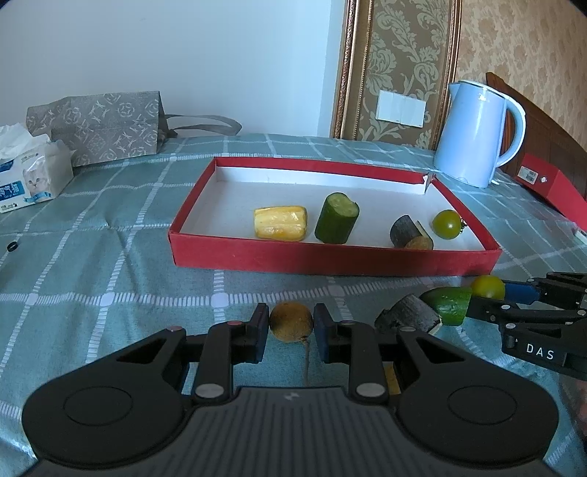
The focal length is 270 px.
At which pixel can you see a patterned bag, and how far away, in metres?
[99, 125], 0.361 metres

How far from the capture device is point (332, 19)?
566 millimetres

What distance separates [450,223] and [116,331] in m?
0.333

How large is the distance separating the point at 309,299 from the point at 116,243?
0.187m

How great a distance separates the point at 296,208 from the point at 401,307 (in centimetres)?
12.6

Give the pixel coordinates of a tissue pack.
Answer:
[31, 176]

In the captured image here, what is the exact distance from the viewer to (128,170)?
37.7 centimetres

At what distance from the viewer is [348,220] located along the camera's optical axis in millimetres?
242

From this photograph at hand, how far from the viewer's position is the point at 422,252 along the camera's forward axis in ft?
0.689

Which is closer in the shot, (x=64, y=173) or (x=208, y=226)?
(x=208, y=226)

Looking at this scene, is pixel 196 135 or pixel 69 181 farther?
pixel 196 135

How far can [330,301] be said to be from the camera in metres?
0.203

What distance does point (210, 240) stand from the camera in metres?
0.195

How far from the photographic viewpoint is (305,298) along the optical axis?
202 millimetres

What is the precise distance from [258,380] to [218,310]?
6.0 centimetres

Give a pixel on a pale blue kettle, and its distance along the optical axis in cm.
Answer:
[477, 136], 46.2 cm

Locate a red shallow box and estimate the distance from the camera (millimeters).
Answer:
(330, 259), 211 millimeters

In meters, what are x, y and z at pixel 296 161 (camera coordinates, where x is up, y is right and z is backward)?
(0.110, 0.006, -0.355)

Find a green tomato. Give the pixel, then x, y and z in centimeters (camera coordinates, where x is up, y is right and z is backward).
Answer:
(447,224), at (2.3, 17.6, -27.6)

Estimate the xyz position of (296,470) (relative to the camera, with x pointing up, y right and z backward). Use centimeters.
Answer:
(-4.0, 0.1, -3.7)

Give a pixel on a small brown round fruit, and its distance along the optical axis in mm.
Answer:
[291,321], 137 mm

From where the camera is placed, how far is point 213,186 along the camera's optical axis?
32.7 centimetres

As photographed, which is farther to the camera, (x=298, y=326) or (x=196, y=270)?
(x=196, y=270)
